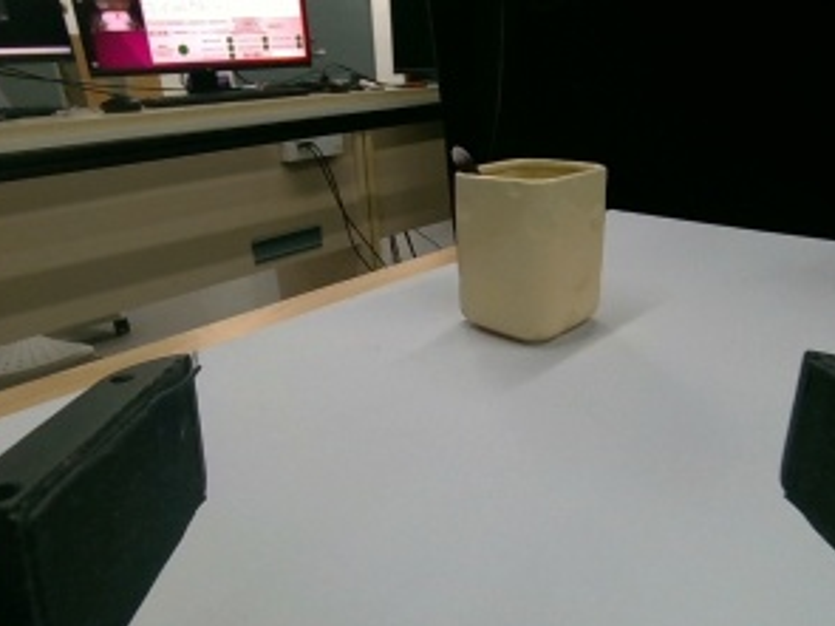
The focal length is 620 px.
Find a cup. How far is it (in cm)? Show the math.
Pixel: (530, 247)
Opposite edges: (457, 250), (601, 250)
Size in pixels = 601 - 457 = 144 px
Physical size: about 9.7 cm
Depth = focal length * physical size / size in pixels = 620 * 9.7 / 144 = 41.8 cm
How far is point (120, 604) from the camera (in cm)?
7.2
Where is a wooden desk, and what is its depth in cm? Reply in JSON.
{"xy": [111, 185], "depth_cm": 130.7}
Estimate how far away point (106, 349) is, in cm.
188.5
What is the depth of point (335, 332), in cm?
45.7
